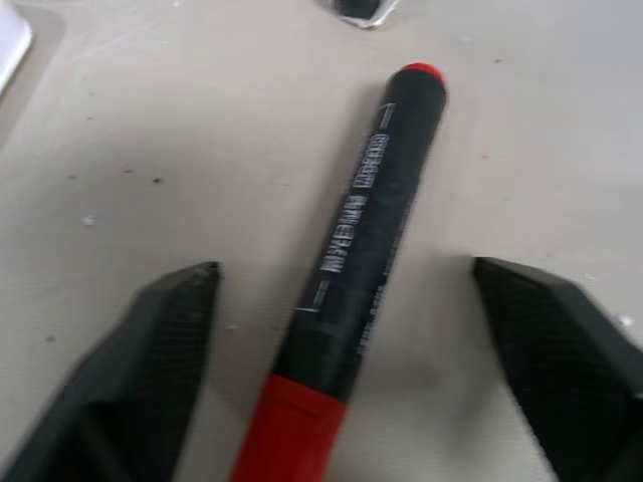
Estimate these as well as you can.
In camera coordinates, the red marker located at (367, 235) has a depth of 91 mm.
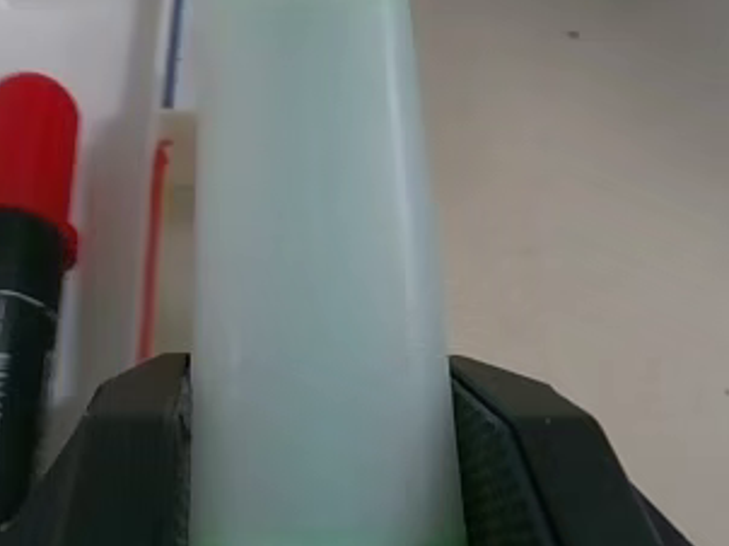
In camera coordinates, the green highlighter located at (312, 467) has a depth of 82 mm.
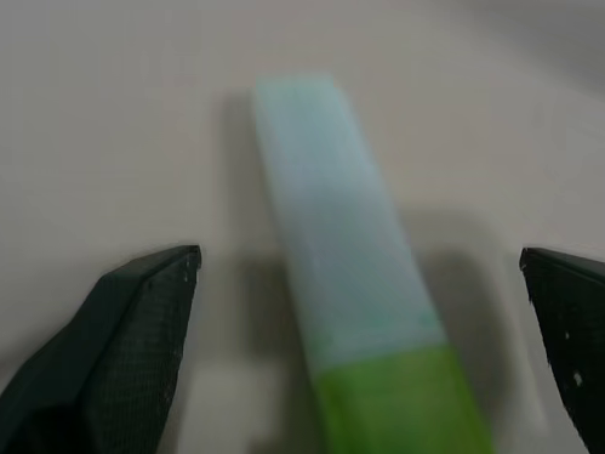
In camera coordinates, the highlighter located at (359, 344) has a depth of 83 mm.
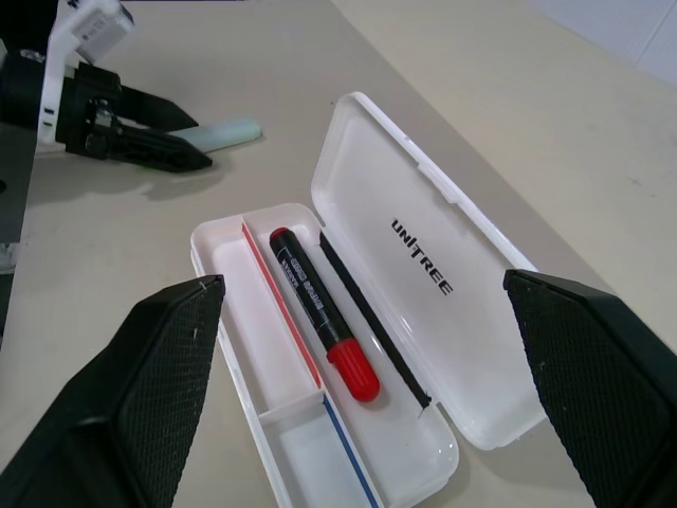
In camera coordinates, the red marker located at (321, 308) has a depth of 239 mm.
